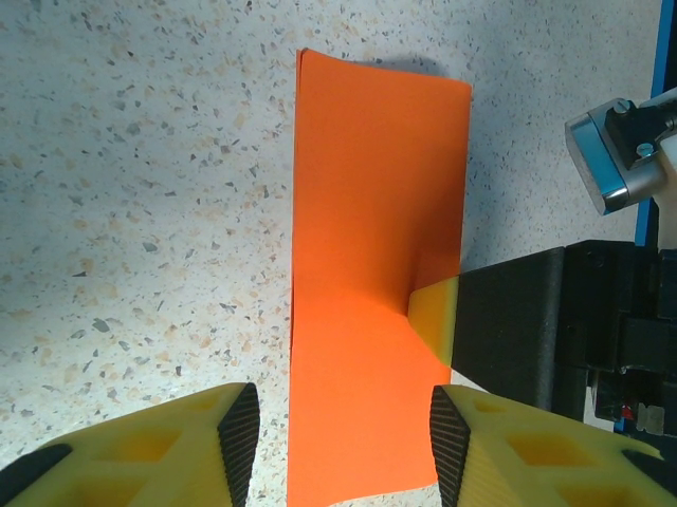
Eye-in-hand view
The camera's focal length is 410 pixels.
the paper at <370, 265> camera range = 18.6 cm.
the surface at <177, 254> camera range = 13.2 cm.
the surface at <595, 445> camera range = 6.3 cm.
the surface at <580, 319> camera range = 14.1 cm.
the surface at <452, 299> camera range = 16.0 cm.
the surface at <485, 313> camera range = 15.2 cm.
